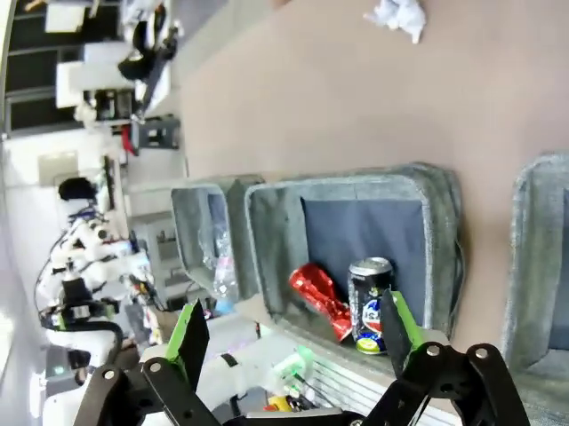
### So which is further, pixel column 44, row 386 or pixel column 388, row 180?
pixel column 44, row 386

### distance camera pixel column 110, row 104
435.8 cm

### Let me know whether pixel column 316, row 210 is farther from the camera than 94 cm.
no

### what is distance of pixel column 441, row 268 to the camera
28.5 cm

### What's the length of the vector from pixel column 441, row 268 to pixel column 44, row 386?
562.4 cm

